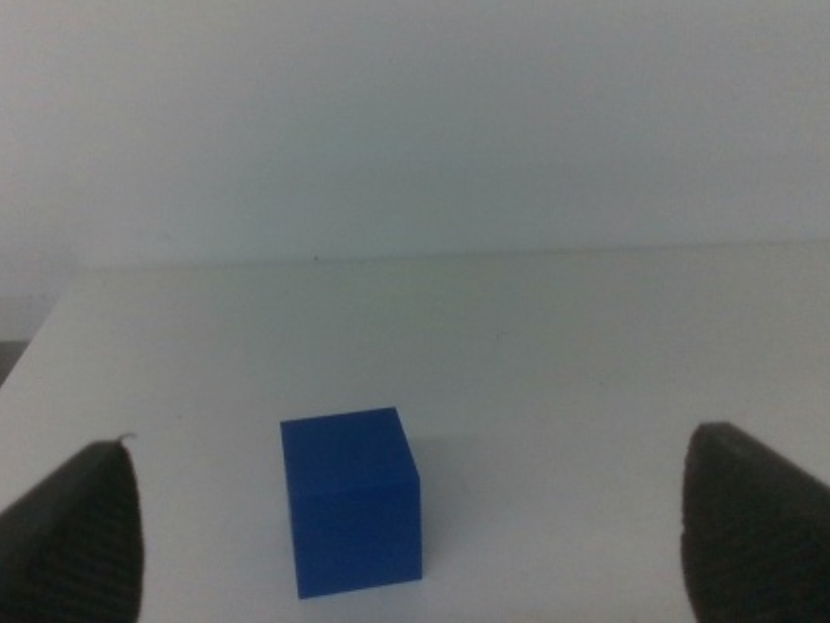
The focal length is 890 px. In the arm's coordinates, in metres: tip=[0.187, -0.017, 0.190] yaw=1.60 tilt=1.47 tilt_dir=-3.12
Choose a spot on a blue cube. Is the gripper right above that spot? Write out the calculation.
Blue cube: at (353, 497)
Spot straight below the gripper: below the image
Error right in the image ~ -0.012 m
Error up in the image ~ 0.162 m
Image right, in the arm's axes = (cos(yaw), sin(yaw)) = (cos(1.60), sin(1.60)) = (-0.029, 1.000)
Image up, in the arm's axes = (-sin(yaw), cos(yaw)) = (-1.000, -0.029)
Move = error right * image right + error up * image up = -0.012 * (-0.029, 1.000) + 0.162 * (-1.000, -0.029) = (-0.162, -0.017) m
Goal = tip + move = (0.187, -0.017) + (-0.162, -0.017) = (0.025, -0.034) m
Distance to move = sqrt((-0.162)**2 + (-0.017)**2) = 0.163 m
Lined up (within 0.02 m)? 0.163 >= 0.02, so no
